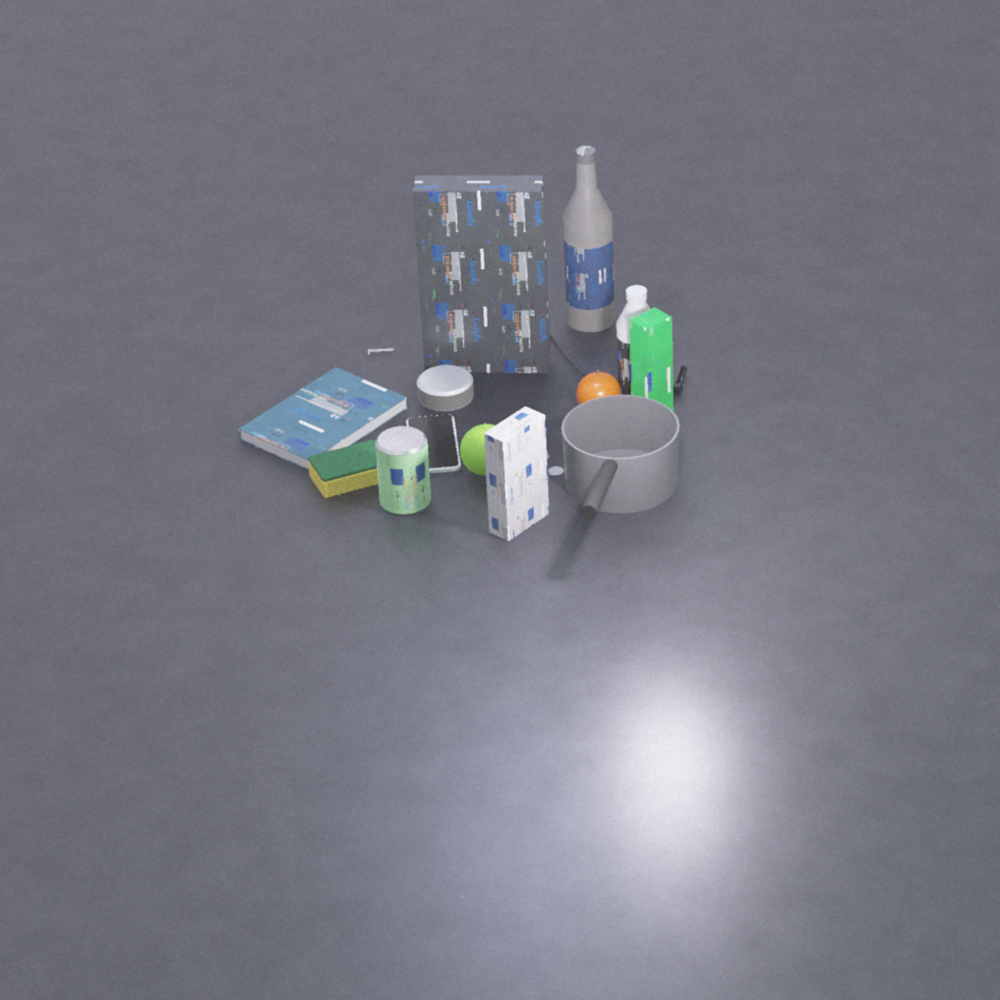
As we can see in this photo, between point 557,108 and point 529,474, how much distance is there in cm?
129.9

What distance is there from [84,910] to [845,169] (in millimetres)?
2128

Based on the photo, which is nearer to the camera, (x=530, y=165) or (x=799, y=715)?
(x=799, y=715)

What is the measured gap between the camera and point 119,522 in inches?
179.58

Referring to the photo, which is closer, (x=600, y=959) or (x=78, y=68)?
(x=600, y=959)

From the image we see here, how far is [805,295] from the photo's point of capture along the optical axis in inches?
197.09

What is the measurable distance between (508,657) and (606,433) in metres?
0.516

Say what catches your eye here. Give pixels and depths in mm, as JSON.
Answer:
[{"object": "box", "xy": [516, 473], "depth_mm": 4434}]

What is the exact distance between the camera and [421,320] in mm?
4811

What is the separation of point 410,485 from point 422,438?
7.0 centimetres

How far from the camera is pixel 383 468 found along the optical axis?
4507mm

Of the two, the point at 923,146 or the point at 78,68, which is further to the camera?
the point at 78,68

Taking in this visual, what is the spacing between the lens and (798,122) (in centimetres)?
549.3

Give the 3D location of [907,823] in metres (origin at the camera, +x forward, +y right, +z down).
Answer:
(3.933, 0.509, 0.404)

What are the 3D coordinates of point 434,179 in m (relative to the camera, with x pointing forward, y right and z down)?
(4.712, -0.098, -0.480)

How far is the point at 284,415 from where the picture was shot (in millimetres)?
4745

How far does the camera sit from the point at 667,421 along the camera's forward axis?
15.040 ft

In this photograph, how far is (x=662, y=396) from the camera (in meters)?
4.682
